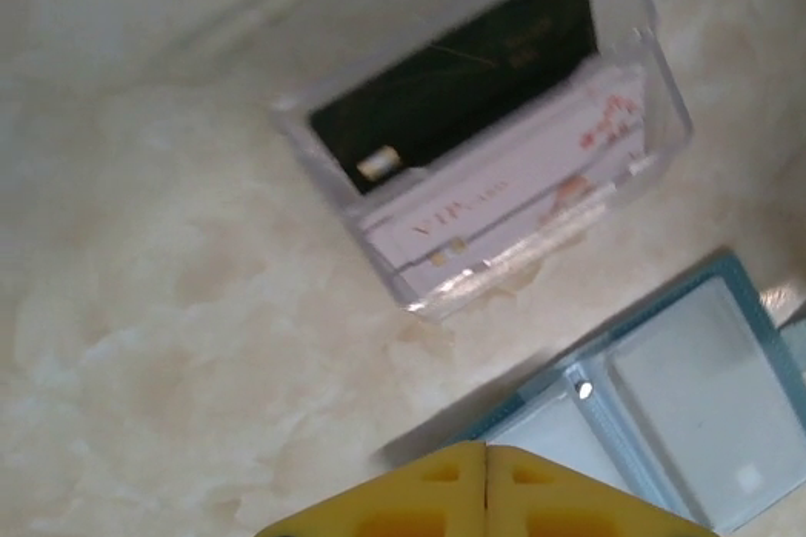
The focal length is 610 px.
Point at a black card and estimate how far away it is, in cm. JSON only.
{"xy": [517, 50], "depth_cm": 17.2}
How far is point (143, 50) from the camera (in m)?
0.202
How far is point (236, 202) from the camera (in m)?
0.212
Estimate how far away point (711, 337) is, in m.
0.232
